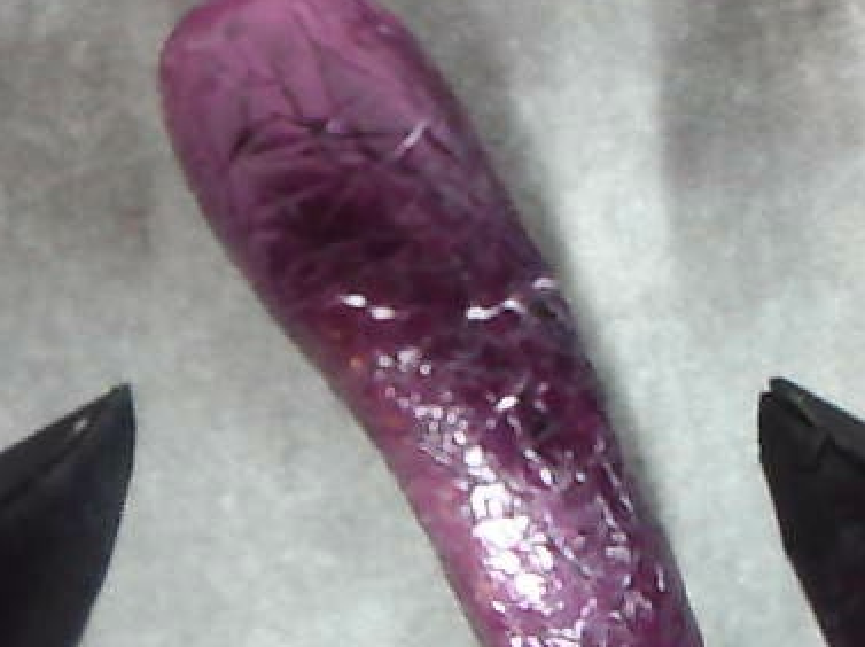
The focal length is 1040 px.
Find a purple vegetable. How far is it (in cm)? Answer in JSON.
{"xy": [421, 347], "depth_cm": 14.1}
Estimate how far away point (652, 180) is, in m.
0.18
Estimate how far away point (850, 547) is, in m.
0.11
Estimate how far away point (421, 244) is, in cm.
14.0
